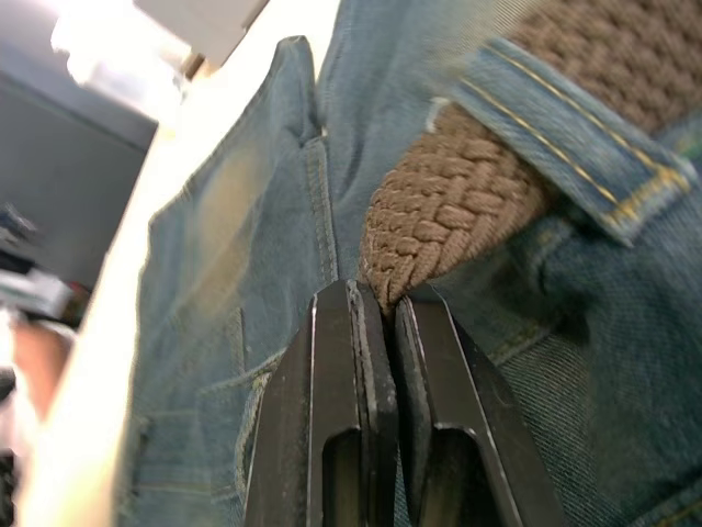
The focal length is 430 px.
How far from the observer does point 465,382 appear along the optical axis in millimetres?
63

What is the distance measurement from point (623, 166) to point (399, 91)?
0.139 metres

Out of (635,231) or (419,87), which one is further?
(419,87)

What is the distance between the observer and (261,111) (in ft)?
1.089

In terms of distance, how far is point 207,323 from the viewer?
0.840 feet

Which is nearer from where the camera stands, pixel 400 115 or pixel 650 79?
pixel 650 79

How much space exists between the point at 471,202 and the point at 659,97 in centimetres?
3.7

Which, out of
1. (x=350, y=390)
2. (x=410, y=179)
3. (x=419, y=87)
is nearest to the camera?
(x=350, y=390)

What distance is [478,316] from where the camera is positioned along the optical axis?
107mm

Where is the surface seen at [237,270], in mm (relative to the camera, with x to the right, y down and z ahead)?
(-64, 7, 245)

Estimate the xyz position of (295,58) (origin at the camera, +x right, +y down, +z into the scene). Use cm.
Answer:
(-3.7, -13.6, 29.2)

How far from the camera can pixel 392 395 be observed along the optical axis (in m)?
0.061

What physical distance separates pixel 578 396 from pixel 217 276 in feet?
0.738

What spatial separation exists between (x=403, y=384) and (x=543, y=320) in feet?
0.147

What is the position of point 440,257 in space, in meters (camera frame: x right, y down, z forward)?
(0.015, 0.000, 0.074)

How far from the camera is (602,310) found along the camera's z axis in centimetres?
7.9

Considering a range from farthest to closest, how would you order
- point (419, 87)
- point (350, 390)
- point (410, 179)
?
point (419, 87)
point (410, 179)
point (350, 390)

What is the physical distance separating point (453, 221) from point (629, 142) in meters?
0.030

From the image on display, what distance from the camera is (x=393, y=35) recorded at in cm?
21.3

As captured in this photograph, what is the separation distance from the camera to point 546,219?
0.078 meters

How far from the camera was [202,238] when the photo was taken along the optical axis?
0.330 m

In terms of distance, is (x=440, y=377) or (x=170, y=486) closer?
(x=440, y=377)

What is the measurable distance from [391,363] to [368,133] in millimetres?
143
